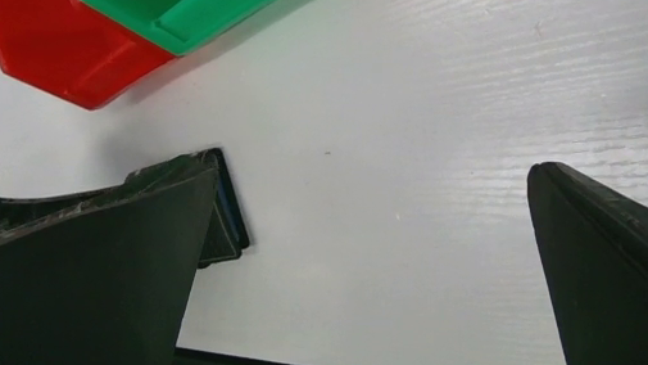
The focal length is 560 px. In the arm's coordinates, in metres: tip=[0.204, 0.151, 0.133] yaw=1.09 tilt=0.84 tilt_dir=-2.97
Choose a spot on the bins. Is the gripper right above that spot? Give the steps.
Bins: pixel (211, 8)
Going straight down, the gripper lands at: (529, 86)
Offset right in the picture: about -0.166 m
Offset up in the picture: about 0.029 m
Picture right, in the arm's axes = (cos(yaw), sin(yaw)) = (cos(1.09), sin(1.09)) = (0.462, 0.887)
Picture up, in the arm's axes = (-sin(yaw), cos(yaw)) = (-0.887, 0.462)
Move = offset right * picture right + offset up * picture up = -0.166 * (0.462, 0.887) + 0.029 * (-0.887, 0.462) = (-0.102, -0.134) m
Goal = tip + move = (0.204, 0.151) + (-0.102, -0.134) = (0.102, 0.017) m
Distance to move = sqrt((-0.102)^2 + (-0.134)^2) = 0.168 m
Lined up (within 0.02 m)? 0.168 >= 0.02, so no
